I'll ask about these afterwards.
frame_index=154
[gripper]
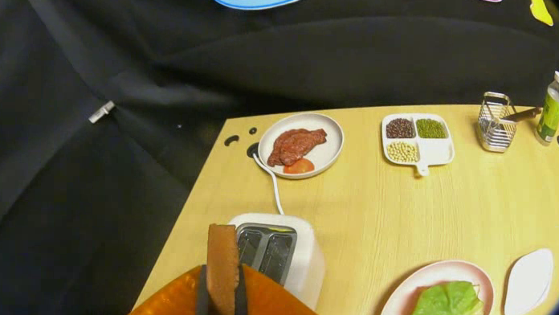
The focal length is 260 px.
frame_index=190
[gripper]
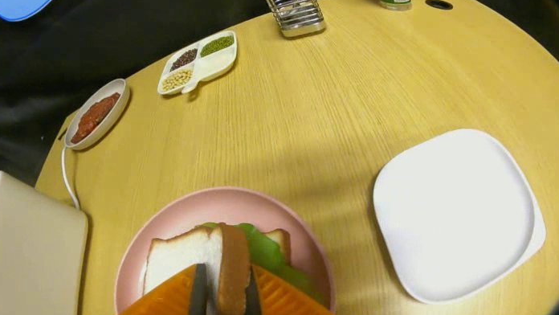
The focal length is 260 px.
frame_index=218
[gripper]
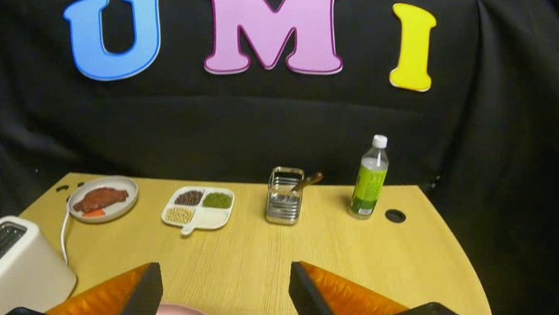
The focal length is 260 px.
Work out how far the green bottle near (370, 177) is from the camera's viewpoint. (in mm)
roughly 538 mm
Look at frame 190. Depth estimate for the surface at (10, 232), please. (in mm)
roughly 157 mm
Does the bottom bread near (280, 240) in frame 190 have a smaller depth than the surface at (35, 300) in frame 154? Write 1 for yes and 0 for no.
1
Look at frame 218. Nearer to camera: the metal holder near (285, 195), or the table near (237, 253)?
the table
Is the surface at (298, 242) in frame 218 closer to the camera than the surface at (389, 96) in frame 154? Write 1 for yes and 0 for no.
1
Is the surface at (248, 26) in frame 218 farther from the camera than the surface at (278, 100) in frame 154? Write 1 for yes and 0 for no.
0
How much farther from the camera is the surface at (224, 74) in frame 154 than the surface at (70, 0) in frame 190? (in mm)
356 mm
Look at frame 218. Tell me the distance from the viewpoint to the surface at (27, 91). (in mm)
roughly 565 mm
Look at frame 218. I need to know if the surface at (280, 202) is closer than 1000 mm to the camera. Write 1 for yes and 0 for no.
1
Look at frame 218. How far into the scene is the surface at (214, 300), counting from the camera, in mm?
roughly 366 mm
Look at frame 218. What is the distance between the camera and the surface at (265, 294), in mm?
roughly 386 mm
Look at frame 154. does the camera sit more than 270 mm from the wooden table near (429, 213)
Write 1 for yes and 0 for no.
1
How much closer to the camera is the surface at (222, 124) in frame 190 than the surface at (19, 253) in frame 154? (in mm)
83 mm
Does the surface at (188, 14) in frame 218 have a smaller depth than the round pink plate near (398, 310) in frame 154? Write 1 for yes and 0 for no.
0
